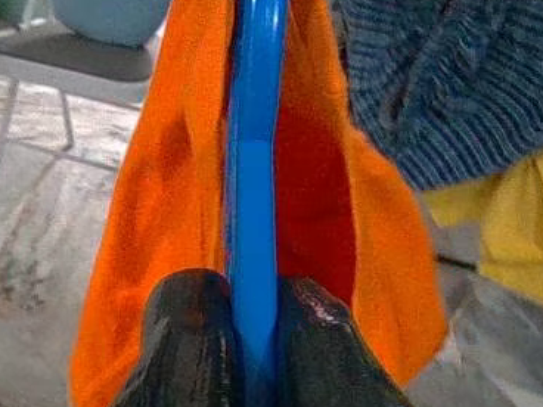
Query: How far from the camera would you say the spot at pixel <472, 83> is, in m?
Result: Around 0.982 meters
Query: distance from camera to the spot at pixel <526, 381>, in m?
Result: Around 1.222 meters
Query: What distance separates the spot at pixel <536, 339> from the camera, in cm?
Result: Around 132.8 centimeters
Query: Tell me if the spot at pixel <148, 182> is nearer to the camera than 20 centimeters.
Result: Yes
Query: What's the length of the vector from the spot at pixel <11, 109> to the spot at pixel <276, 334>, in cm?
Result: Around 145.7 centimeters
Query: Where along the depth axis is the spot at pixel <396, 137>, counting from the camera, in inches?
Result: Around 41.5 inches
